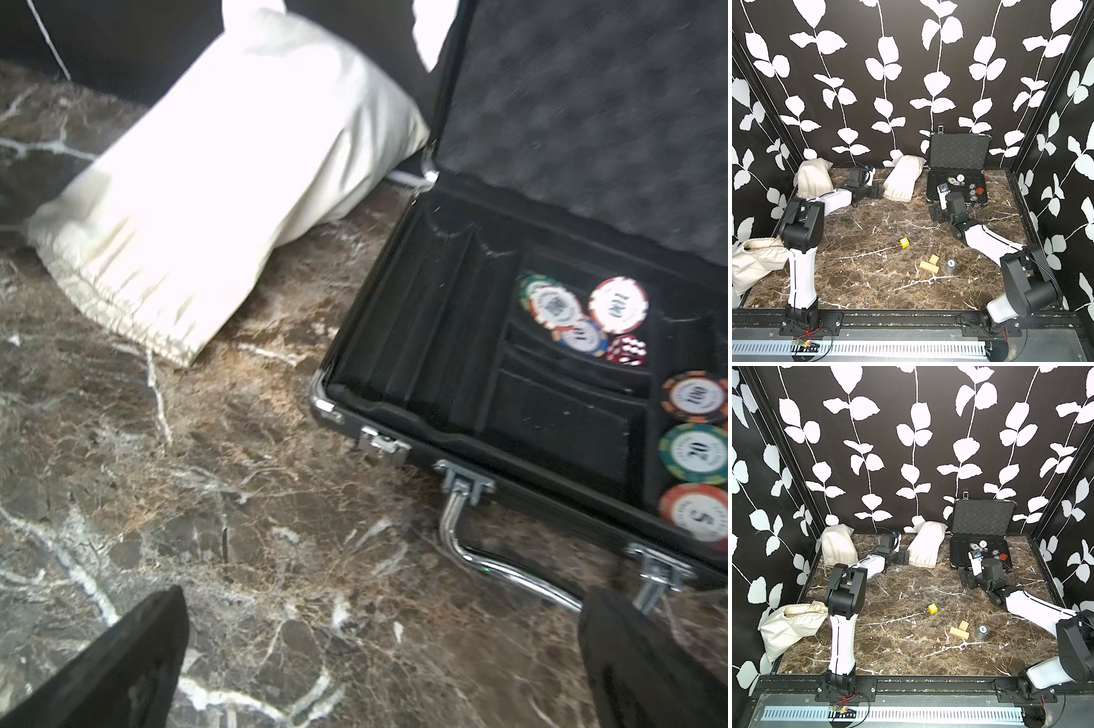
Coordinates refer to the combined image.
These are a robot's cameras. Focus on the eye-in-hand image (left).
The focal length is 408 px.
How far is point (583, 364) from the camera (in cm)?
28.5
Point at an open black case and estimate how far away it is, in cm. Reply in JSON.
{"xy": [683, 126], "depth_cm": 26.5}
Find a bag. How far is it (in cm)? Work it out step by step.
Position in the image: (230, 188)
Opposite edges: (96, 323), (349, 45)
Span in the image = sqrt((349 - 96)^2 + (323 - 45)^2) = 376 px
Actual span ≈ 26.3 cm
Distance = focal length * actual span / span in the image = 408 * 26.3 / 376 = 28.5 cm
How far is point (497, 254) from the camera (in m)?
0.320
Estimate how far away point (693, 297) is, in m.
0.306
